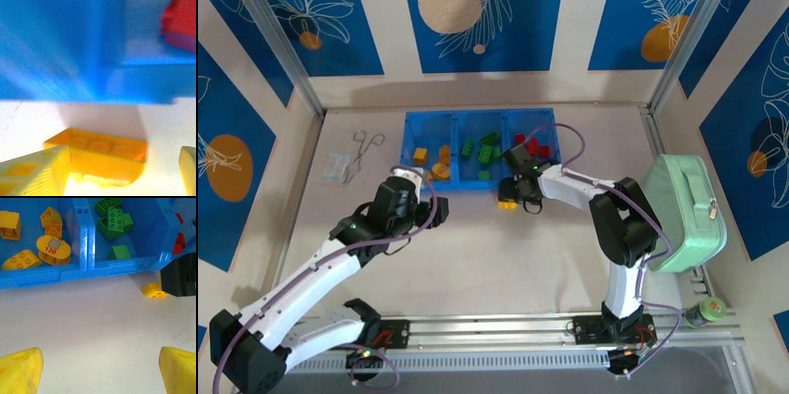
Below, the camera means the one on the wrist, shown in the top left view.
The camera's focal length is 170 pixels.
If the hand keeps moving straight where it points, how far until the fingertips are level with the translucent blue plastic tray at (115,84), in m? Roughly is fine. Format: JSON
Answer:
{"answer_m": 0.04}
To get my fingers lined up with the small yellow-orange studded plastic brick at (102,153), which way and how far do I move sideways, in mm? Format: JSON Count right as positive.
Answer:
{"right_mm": -14}
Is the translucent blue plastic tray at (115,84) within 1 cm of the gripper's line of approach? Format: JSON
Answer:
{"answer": false}
